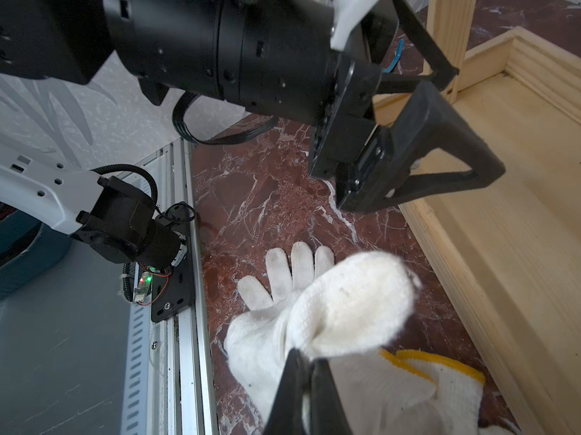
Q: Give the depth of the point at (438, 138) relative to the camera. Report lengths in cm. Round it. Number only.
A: 10
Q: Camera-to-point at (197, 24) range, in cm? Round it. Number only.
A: 11
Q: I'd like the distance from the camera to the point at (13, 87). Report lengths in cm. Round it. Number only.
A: 47
